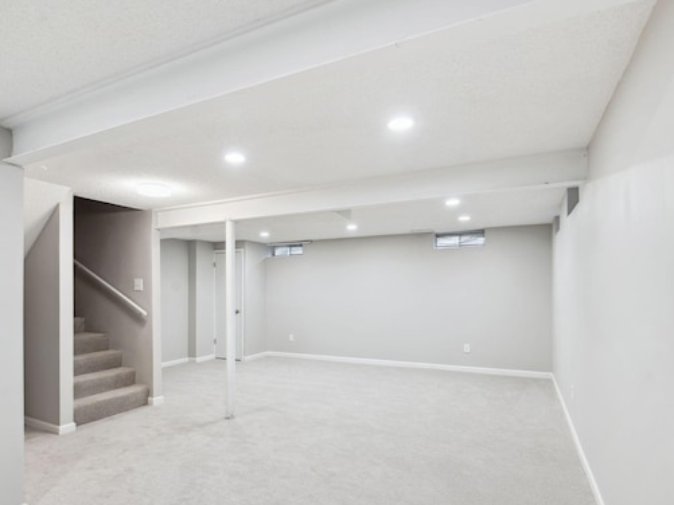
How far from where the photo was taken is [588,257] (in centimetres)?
290

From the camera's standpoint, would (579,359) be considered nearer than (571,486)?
No

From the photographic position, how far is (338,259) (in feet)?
25.0

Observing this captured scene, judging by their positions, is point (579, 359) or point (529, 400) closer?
point (579, 359)

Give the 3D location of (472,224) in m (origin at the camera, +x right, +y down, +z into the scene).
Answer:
(1.94, -0.39, 6.30)

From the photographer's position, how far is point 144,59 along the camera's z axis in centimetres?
171

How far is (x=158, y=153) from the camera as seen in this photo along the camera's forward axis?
9.45 ft

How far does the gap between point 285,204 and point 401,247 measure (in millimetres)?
3363

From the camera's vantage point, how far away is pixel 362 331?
7367 mm

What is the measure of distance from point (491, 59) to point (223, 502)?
2.83m

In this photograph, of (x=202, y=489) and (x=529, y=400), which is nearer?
(x=202, y=489)

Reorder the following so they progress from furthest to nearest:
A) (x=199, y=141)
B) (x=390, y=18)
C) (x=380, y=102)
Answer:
(x=199, y=141), (x=380, y=102), (x=390, y=18)

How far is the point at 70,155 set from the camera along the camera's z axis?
2.83 metres

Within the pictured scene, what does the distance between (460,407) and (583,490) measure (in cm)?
192

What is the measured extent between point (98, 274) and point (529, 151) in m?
4.98

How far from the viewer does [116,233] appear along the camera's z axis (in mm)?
5171

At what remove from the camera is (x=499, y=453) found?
3520 mm

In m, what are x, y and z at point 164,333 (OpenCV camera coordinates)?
(-2.89, 1.36, 6.99)

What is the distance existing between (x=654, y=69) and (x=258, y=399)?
469 cm

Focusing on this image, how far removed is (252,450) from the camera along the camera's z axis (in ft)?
11.4

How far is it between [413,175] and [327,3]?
2.32m

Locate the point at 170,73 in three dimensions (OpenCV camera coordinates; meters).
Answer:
(-0.69, -0.74, 1.75)

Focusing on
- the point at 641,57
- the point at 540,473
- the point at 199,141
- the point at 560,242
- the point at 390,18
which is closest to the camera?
the point at 390,18
